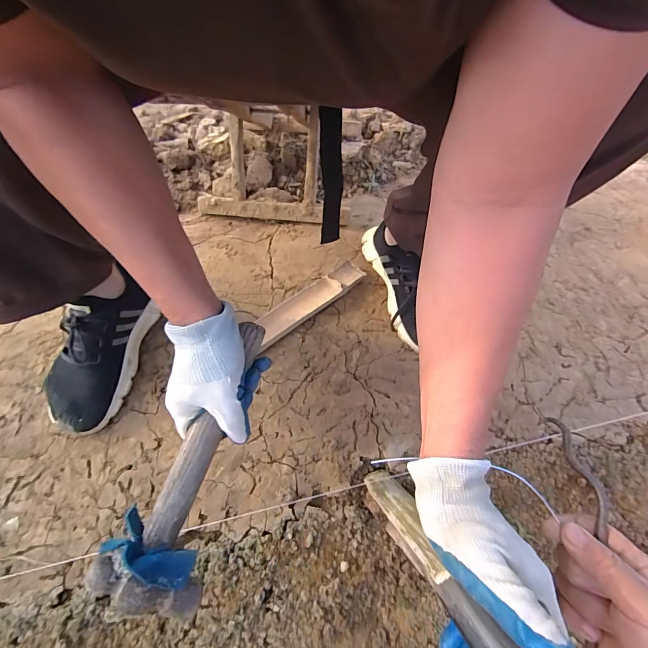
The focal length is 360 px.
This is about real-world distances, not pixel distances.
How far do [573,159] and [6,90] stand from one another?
0.36 metres

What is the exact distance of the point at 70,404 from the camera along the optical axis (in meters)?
0.44

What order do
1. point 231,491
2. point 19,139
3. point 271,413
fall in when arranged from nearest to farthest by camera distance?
point 19,139, point 231,491, point 271,413

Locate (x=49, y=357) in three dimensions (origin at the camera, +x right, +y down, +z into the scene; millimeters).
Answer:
(-392, 48, 519)

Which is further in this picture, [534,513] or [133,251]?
[534,513]

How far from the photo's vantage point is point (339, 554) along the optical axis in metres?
0.41

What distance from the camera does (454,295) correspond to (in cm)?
27.9

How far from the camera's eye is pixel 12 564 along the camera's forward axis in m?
0.39

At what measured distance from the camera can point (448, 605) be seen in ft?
0.86

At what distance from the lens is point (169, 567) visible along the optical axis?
306 mm

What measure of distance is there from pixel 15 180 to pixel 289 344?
1.125 ft

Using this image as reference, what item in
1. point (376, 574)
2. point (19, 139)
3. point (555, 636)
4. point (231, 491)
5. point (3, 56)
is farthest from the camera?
point (231, 491)

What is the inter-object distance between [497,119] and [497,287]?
0.11 metres

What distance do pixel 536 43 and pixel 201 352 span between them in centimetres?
30.8

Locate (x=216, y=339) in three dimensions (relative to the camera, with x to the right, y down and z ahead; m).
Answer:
(-0.096, 0.014, 0.326)

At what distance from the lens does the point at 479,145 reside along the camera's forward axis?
235mm

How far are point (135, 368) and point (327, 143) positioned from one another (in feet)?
1.26

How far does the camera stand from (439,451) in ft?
0.93

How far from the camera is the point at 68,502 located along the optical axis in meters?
0.42

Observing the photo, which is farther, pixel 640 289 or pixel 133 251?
pixel 640 289

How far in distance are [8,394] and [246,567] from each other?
1.272 feet

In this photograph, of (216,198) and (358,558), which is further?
(216,198)

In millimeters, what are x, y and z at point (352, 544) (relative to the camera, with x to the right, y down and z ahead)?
(33, 249, 410)
